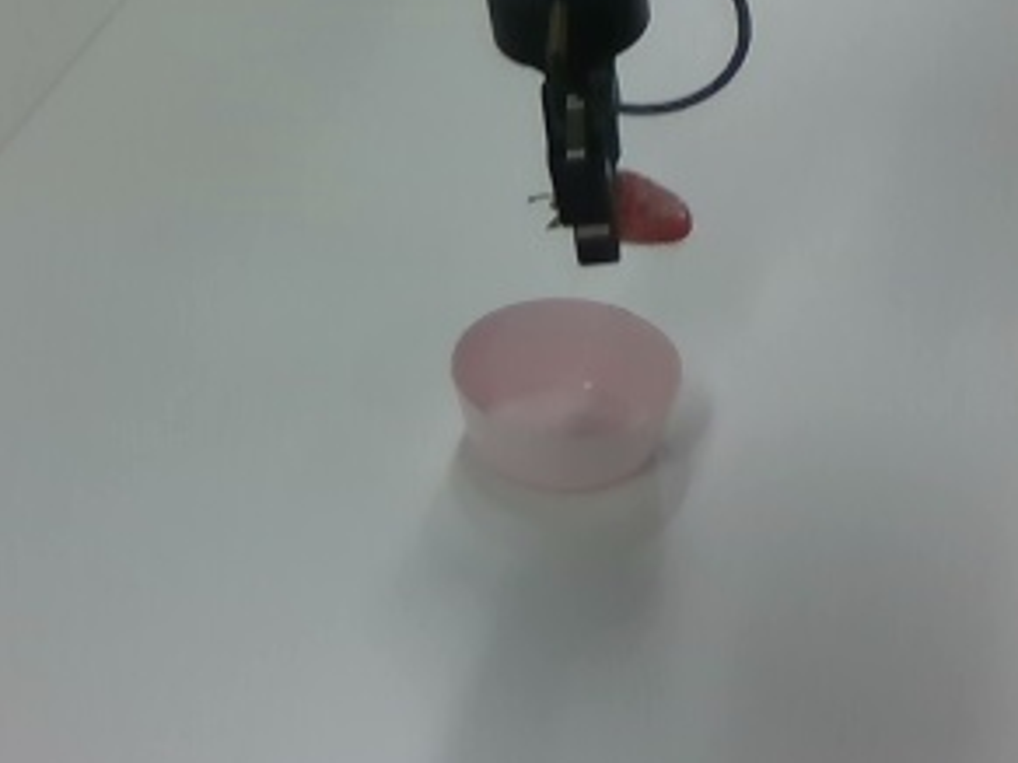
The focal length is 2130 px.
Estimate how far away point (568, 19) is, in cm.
96.6
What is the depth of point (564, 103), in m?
0.998
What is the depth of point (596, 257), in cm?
106.1
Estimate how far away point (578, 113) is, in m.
0.995
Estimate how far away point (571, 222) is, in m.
1.024
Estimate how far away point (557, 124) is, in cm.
100.0
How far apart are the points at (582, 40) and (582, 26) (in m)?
0.008
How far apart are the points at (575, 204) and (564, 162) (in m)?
0.032
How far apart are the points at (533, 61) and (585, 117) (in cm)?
3.7
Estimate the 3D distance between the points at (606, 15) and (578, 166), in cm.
7.0
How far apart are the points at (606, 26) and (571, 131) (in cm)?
5.2
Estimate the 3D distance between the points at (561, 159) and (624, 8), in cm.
7.4
